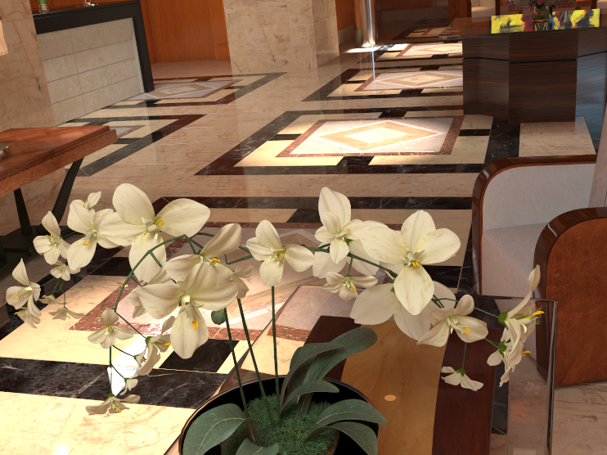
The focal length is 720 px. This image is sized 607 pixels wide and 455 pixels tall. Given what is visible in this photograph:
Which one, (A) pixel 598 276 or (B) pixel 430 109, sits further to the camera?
(B) pixel 430 109

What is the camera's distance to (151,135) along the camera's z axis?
6.84m

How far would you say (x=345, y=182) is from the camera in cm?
481

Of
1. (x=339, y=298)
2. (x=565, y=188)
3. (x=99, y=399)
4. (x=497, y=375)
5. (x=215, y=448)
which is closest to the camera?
(x=215, y=448)

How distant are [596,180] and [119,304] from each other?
2089 millimetres

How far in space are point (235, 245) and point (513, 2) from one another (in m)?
5.98

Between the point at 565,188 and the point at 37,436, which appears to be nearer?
the point at 37,436

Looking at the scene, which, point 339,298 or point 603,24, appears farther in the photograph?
point 603,24

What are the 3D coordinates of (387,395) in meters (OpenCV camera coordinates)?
(0.18, 0.36, 1.55)

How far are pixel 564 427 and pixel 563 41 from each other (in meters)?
4.22

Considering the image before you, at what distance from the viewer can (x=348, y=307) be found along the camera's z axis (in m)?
1.96

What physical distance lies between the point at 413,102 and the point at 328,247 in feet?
20.9

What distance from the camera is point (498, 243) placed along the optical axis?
2.64 metres

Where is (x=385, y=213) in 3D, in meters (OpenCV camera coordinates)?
(0.47, -0.08, 4.13)

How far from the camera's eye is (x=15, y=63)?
4.77 meters

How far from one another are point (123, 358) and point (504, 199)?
1.58 m

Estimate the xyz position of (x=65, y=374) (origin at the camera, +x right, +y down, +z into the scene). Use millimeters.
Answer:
(-902, 555, 2750)

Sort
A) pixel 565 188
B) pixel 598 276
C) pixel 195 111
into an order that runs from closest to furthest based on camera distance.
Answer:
pixel 598 276
pixel 565 188
pixel 195 111

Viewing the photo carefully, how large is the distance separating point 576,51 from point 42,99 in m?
4.01

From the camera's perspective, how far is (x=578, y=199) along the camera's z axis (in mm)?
2755

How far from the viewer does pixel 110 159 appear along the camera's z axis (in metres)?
6.07

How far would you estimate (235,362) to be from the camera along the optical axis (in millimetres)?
1149

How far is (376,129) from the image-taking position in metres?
6.20
